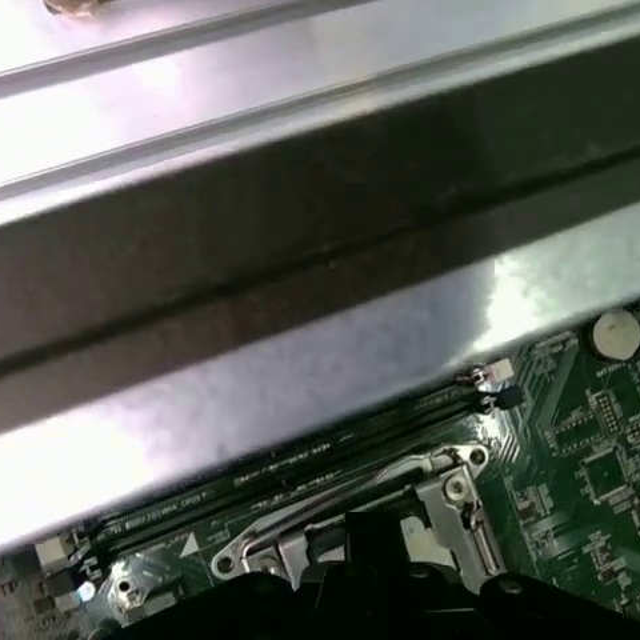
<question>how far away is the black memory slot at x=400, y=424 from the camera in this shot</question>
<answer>18.5 centimetres from the camera.</answer>
